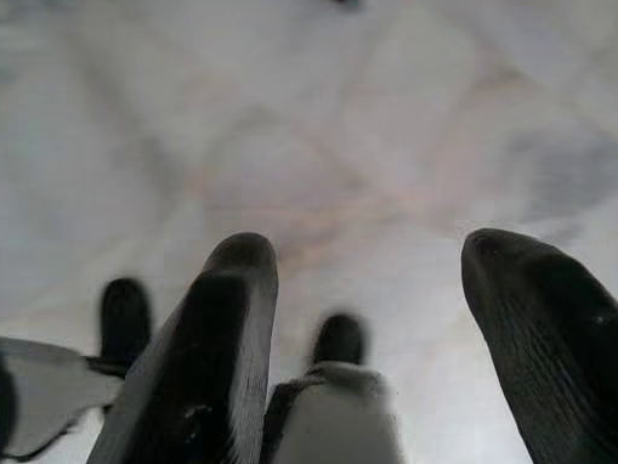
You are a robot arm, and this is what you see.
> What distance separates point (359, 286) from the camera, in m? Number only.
0.661
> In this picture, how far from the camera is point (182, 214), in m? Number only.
0.691
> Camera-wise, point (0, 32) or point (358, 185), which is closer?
point (358, 185)
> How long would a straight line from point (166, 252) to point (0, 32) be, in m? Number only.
0.465
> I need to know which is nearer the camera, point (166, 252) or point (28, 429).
point (28, 429)
